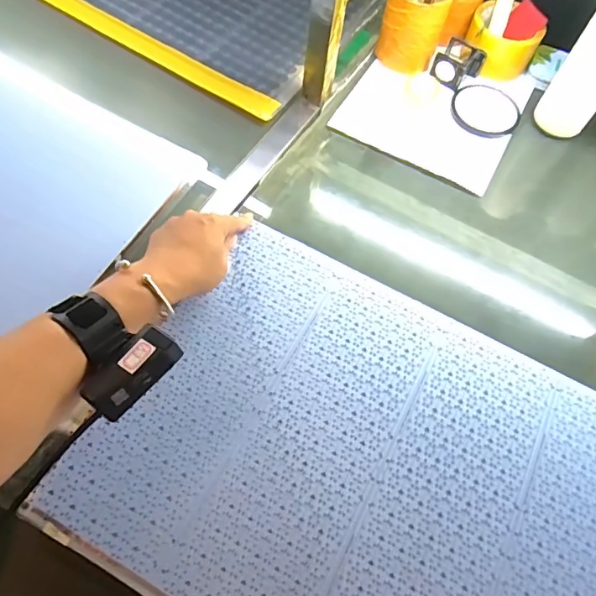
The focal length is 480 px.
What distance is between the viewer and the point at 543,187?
2.292 ft

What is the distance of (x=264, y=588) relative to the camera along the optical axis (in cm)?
37.6

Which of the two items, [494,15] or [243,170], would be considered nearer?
[243,170]

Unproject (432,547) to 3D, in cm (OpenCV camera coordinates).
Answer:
(11.3, 21.0, 40.4)

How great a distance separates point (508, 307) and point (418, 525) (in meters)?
0.246

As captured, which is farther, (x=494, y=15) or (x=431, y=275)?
(x=494, y=15)

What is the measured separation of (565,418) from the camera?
0.460 metres

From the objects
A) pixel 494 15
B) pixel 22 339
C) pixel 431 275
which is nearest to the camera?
pixel 22 339

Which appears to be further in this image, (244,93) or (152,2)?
(152,2)

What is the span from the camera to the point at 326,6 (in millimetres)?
509

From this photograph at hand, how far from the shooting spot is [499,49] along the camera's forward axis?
65.0 cm

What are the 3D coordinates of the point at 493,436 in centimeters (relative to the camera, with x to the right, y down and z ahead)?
(18.2, 12.9, 44.8)

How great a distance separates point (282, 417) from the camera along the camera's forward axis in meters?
0.441

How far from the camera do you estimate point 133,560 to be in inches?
14.01

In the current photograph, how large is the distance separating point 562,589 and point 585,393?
0.179 meters

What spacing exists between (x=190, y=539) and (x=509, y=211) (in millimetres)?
636

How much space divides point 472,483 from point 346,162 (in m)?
0.383

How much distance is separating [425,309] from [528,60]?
1.345ft

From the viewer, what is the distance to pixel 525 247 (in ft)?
2.490

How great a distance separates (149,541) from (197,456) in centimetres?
7.2

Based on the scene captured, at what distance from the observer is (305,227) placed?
1.780 feet

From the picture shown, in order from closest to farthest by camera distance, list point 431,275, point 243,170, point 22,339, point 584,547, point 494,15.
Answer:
point 22,339 < point 584,547 < point 431,275 < point 243,170 < point 494,15

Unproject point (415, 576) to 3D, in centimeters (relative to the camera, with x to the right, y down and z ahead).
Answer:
(9.7, 22.8, 39.3)
